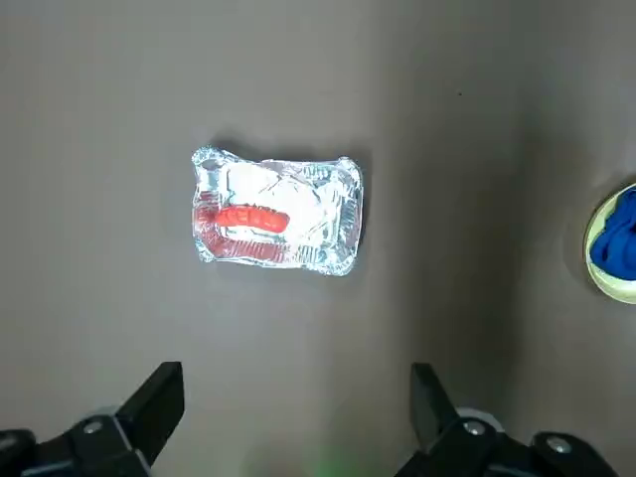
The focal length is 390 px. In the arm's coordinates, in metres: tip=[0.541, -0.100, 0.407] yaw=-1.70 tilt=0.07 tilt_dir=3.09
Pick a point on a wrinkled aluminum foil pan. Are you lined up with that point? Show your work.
Wrinkled aluminum foil pan: pixel (333, 224)
Going straight down, the gripper lands at: (316, 224)
Gap right in the image ≈ 0.023 m
Gap up in the image ≈ 0.001 m
Image right, in the arm's axes = (cos(yaw), sin(yaw)) = (cos(-1.70), sin(-1.70)) = (-0.129, -0.992)
Image up, in the arm's axes = (-sin(yaw), cos(yaw)) = (0.992, -0.129)
Move = gap right * image right + gap up * image up = 0.023 * (-0.129, -0.992) + 0.001 * (0.992, -0.129) = (-0.002, -0.023) m
New position = tip + move = (0.541, -0.100) + (-0.002, -0.023) = (0.539, -0.123) m
Distance to move = sqrt((-0.002)^2 + (-0.023)^2) = 0.023 m
Lined up (within 0.02 m)? 0.023 >= 0.02, so no
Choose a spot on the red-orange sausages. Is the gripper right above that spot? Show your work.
Red-orange sausages: pixel (252, 219)
Going straight down, the gripper lands at: (316, 224)
Gap right in the image ≈ -0.090 m
Gap up in the image ≈ 0.008 m
Image right, in the arm's axes = (cos(yaw), sin(yaw)) = (cos(-1.70), sin(-1.70)) = (-0.129, -0.992)
Image up, in the arm's axes = (-sin(yaw), cos(yaw)) = (0.992, -0.129)
Move = gap right * image right + gap up * image up = -0.090 * (-0.129, -0.992) + 0.008 * (0.992, -0.129) = (0.020, 0.088) m
New position = tip + move = (0.541, -0.100) + (0.020, 0.088) = (0.561, -0.012) m
Distance to move = sqrt(0.020^2 + 0.088^2) = 0.090 m
Lined up (within 0.02 m)? 0.090 >= 0.02, so no
